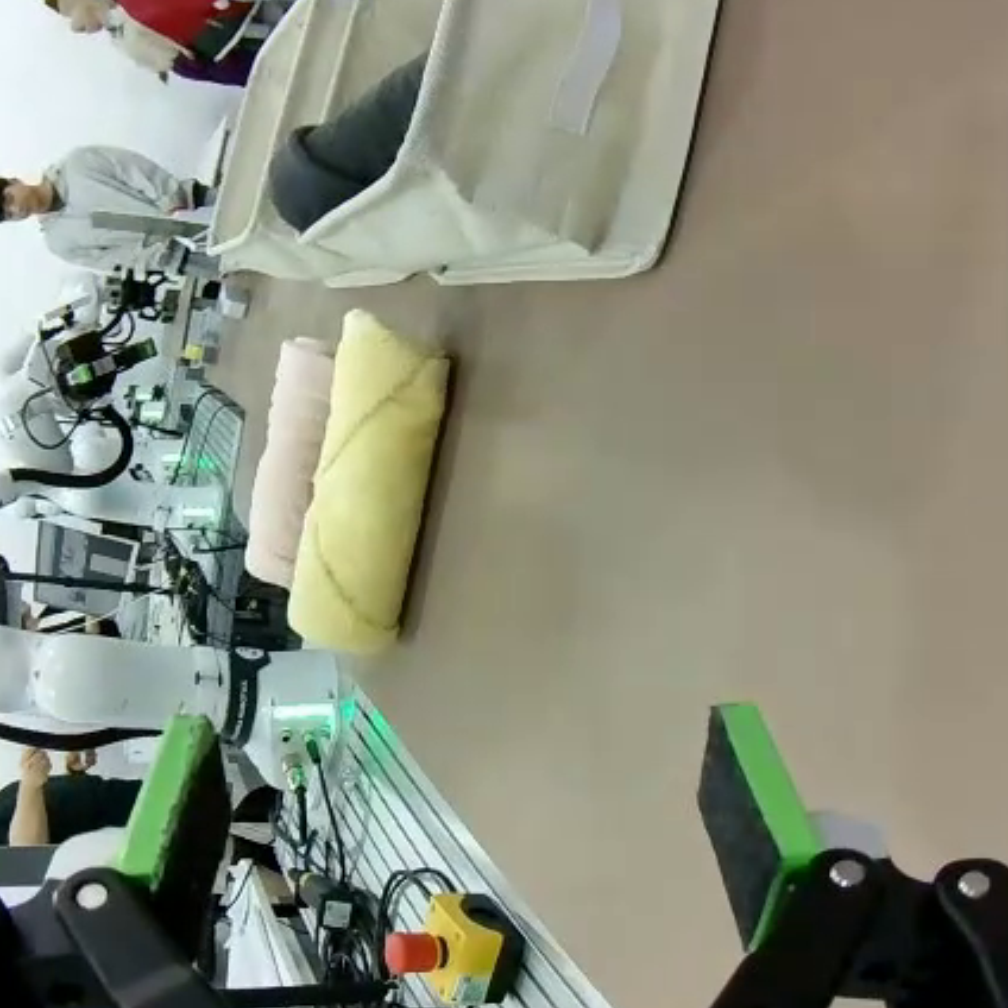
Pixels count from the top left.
The yellow towel at (391, 383): how wide? In cm, please.
about 7.5 centimeters
Roughly how long would you say the yellow towel at (391, 383) is? In cm, please.
about 21.3 centimeters
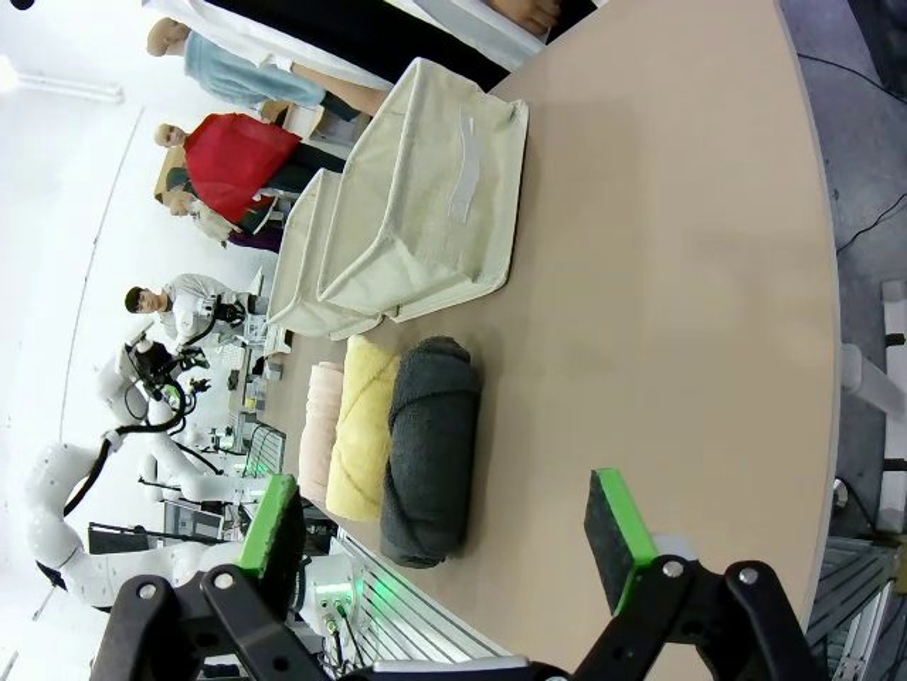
The dark grey towel at (435, 389): how wide? In cm, please.
about 7.4 centimeters
Roughly how long would you say the dark grey towel at (435, 389) is? In cm, please.
about 21.3 centimeters
